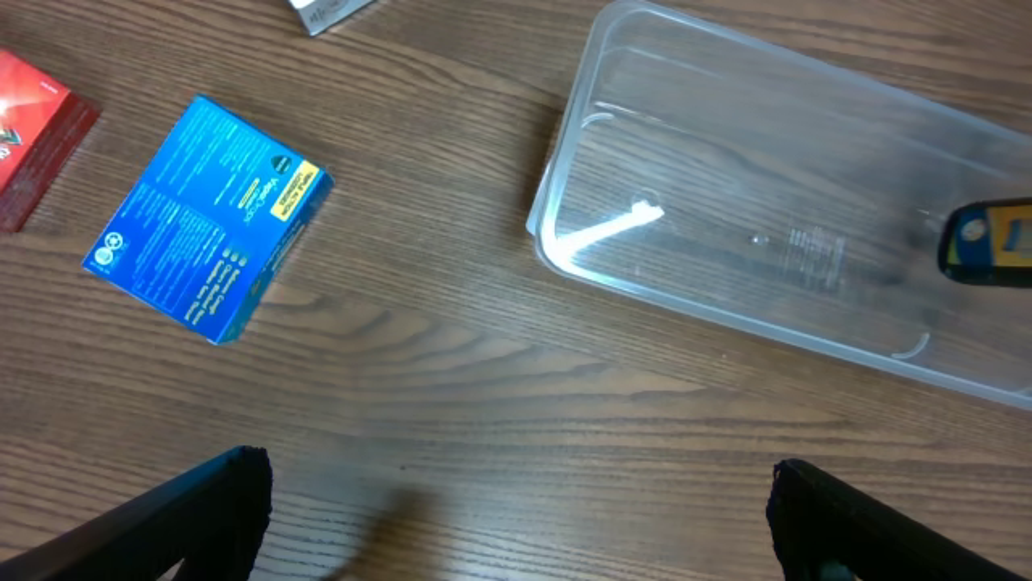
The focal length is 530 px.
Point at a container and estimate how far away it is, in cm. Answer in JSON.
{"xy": [557, 226], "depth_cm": 33.3}
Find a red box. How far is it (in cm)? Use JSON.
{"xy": [33, 137], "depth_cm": 27.0}
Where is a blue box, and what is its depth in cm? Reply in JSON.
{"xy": [208, 217], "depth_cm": 28.1}
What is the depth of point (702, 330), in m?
0.345
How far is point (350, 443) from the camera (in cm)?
31.6
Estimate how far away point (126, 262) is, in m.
0.276
